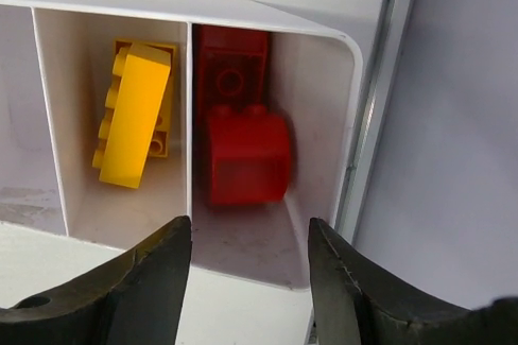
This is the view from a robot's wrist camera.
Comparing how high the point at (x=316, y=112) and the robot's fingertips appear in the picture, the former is higher.
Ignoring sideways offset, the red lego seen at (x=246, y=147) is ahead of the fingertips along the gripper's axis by 1.7 inches.
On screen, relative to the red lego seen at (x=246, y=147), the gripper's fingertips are lower.
